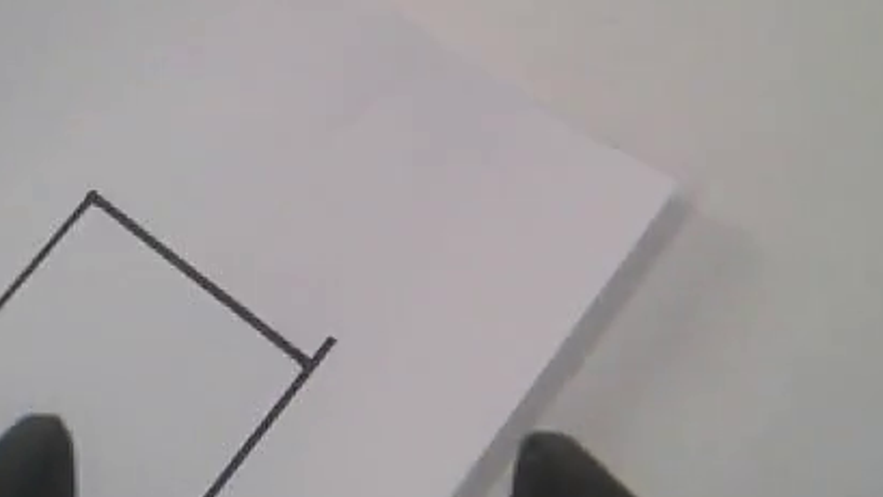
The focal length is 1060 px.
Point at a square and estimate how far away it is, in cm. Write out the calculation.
Location: (119, 390)
Edges: (1, 296), (230, 479)
Span in pixels = sqrt((230 - 1)**2 + (479 - 296)**2) = 293 px
Physical span ~ 8.6 cm
Depth = focal length * physical span / span in pixels = 1060 * 8.6 / 293 = 31.1 cm
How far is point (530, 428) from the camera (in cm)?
28.8
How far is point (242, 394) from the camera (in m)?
0.29
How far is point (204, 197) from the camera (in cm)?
31.7
